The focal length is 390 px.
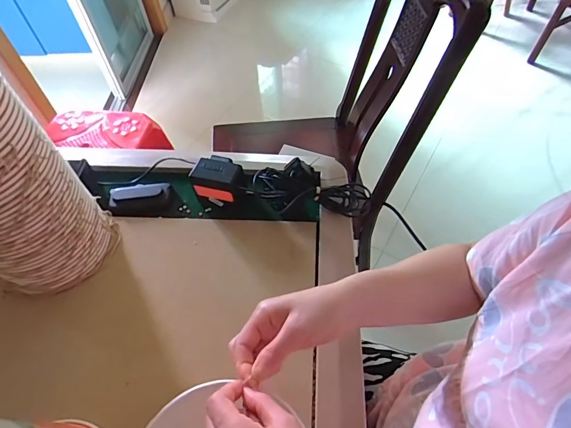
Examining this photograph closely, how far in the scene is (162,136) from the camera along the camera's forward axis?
42.21 inches

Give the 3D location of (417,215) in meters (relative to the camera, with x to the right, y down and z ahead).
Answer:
(0.776, 0.012, 2.283)

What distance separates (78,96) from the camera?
7.125 feet

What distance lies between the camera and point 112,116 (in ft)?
3.436

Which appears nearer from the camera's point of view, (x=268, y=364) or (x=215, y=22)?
(x=268, y=364)

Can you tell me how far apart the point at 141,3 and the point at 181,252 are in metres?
2.317

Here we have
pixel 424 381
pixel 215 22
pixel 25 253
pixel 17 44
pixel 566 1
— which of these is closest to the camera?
pixel 25 253

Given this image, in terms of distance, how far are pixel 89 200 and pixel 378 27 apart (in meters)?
0.864

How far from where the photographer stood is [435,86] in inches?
28.30

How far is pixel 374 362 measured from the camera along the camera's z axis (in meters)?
0.668

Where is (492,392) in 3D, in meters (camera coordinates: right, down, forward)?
(0.170, 0.147, 0.319)

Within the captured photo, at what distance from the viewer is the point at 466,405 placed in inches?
13.59

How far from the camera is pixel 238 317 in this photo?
1.837ft

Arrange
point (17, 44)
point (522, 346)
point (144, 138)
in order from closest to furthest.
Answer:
point (522, 346)
point (144, 138)
point (17, 44)

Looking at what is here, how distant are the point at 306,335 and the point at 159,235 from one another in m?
0.357

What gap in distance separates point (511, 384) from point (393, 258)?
3.721 ft

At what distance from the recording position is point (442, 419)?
0.419 m

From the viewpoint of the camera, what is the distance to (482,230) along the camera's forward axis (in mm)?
2371

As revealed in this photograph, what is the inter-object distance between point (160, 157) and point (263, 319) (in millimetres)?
459

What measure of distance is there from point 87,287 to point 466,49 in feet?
2.342

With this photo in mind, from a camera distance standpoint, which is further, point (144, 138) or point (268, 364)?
point (144, 138)

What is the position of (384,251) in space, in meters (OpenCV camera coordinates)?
(0.362, 0.138, 1.423)

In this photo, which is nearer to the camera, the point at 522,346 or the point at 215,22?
the point at 522,346
